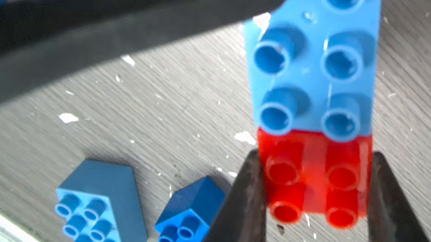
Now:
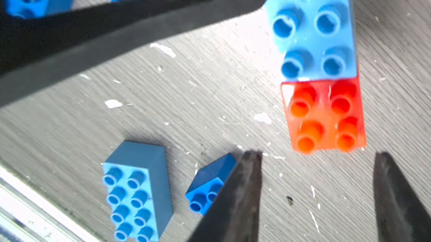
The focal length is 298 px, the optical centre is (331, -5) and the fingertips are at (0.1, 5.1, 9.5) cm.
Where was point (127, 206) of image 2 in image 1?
[89, 236]
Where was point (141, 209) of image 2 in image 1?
[105, 241]
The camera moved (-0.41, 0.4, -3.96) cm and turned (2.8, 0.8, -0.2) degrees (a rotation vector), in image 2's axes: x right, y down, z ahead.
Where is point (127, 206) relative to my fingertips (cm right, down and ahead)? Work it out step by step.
Same point in image 1: (89, 236)
Lens distortion: small
Corrected for the turn = (89, 236) rotated by (-2.8, -0.8, 0.2) degrees = (71, 263)
Disparity in y = 263 - 206 = 57 px
Pixels from centre = 263 - (-5) = 268 px
Depth = (focal length · move down - pixels from centre · move ahead) / disparity = (298 · 0.4 - 268 · (-3.96)) / 57 = (119.2 - (-1061.28)) / 57 = 1180.48 / 57 = 20.7 cm
Right of the camera ≈ -14.2 cm
Down from the camera ≈ 13.7 cm
From the fingertips = (right, down, depth) - fingertips = (-14.2, 13.7, 20.7) - (0.1, 5.1, 9.5) = (-14.3, 8.6, 11.2) cm
Between the fingers? no
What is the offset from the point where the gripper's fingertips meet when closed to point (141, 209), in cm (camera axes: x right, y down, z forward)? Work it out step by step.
Same point in image 1: (105, 241)
Lens distortion: small
Corrected for the turn = (105, 241) rotated by (-2.8, -0.8, 0.2) degrees = (87, 269)
Disparity in y = 269 - 209 = 60 px
Pixels from centre = 269 - (-5) = 274 px
Depth = (focal length · move down - pixels from centre · move ahead) / disparity = (298 · 0.4 - 274 · (-3.96)) / 60 = (119.2 - (-1085.04)) / 60 = 1204.24 / 60 = 20.1 cm
Right of the camera ≈ -12.8 cm
Down from the camera ≈ 13.5 cm
From the fingertips = (right, down, depth) - fingertips = (-12.8, 13.5, 20.1) - (0.1, 5.1, 9.5) = (-12.9, 8.4, 10.6) cm
Between the fingers? no
